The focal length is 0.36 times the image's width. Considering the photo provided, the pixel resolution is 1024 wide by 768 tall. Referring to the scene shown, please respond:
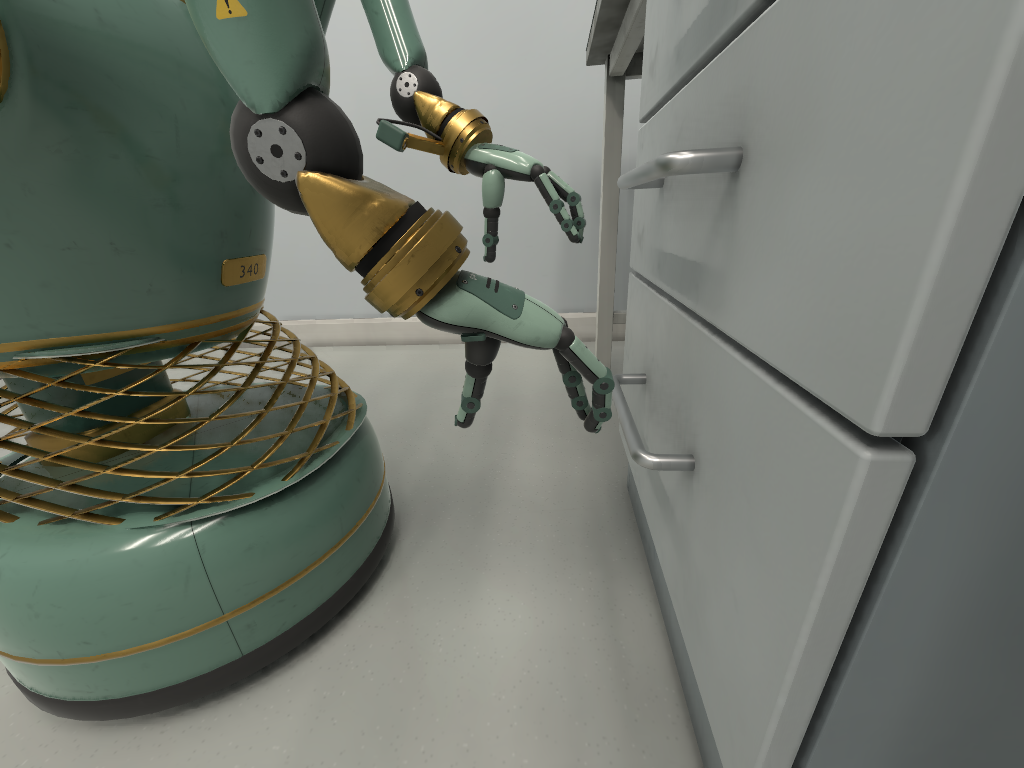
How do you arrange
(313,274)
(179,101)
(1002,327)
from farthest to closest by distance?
1. (313,274)
2. (179,101)
3. (1002,327)

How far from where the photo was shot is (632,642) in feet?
1.39

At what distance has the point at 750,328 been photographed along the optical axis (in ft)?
0.67

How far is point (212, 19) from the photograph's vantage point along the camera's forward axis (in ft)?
0.50

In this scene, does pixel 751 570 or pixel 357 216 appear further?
pixel 751 570

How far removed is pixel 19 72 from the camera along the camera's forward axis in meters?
0.23

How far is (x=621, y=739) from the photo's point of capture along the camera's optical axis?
1.138 feet

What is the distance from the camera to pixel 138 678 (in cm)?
34.5

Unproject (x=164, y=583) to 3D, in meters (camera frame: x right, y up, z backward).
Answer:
(-0.285, -0.163, -0.329)

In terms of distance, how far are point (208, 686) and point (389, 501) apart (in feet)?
0.82

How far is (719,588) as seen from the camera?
246 mm

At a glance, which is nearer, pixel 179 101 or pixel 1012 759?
pixel 1012 759

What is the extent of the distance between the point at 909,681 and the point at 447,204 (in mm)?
1364

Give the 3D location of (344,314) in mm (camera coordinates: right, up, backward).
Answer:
(-607, 252, -1456)

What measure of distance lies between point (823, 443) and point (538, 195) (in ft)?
4.11

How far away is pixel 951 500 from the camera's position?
0.13 metres

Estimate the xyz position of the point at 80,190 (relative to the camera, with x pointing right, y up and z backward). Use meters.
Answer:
(-0.296, 0.133, -0.275)

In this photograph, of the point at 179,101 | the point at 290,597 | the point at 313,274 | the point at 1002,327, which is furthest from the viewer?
the point at 313,274

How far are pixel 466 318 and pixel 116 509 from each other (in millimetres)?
377

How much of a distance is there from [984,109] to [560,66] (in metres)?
1.31

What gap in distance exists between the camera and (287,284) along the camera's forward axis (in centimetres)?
143.1

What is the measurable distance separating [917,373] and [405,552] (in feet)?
1.84

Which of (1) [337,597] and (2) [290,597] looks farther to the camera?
(1) [337,597]
